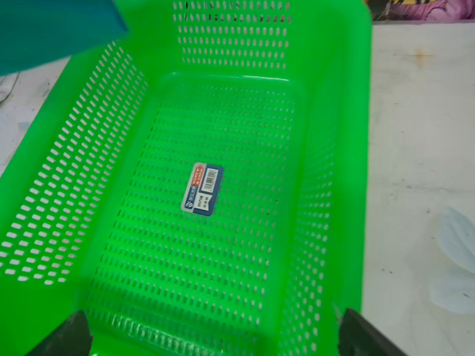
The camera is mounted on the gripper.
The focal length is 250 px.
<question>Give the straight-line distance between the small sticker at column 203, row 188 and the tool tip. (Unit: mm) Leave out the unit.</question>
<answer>189</answer>
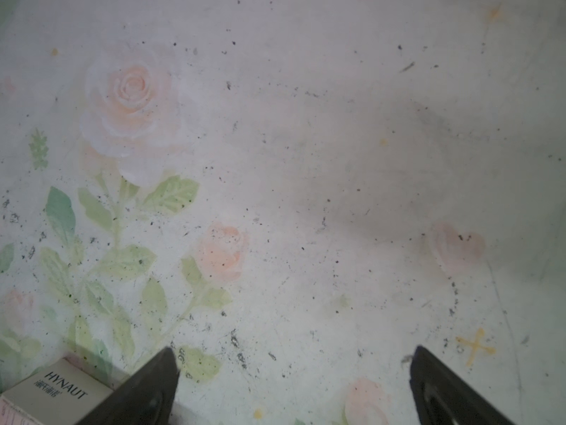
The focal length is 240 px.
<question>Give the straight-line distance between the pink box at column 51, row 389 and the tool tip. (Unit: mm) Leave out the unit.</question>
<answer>243</answer>
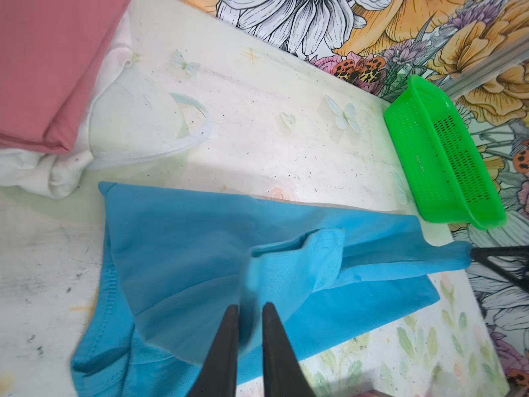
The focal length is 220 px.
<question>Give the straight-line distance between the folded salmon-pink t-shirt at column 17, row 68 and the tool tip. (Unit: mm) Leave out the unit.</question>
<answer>257</answer>
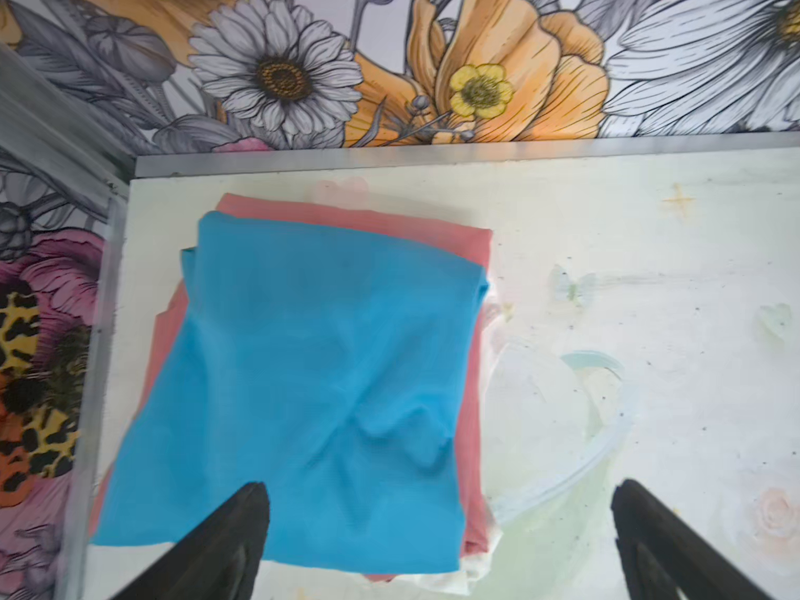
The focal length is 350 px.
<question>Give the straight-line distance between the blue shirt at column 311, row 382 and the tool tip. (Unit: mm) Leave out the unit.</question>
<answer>128</answer>
